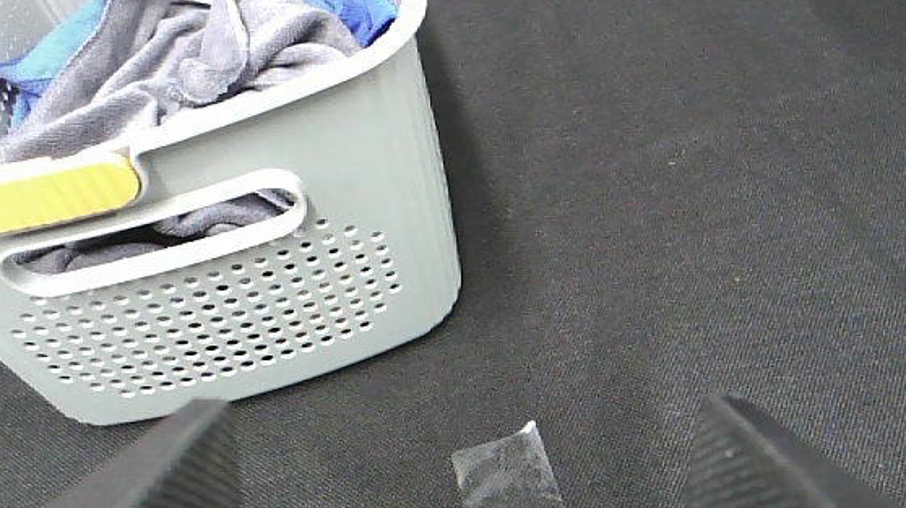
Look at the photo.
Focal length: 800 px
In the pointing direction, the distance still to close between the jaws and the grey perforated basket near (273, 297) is 22.9 centimetres.
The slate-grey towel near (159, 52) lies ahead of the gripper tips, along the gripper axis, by 36.8 centimetres.
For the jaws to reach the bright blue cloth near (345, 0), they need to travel 6.8 centimetres to the left, 3.6 centimetres up and 42.5 centimetres forward.
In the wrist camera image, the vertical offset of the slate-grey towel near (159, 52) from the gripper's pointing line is 1.1 centimetres up.
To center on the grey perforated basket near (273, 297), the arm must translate left.
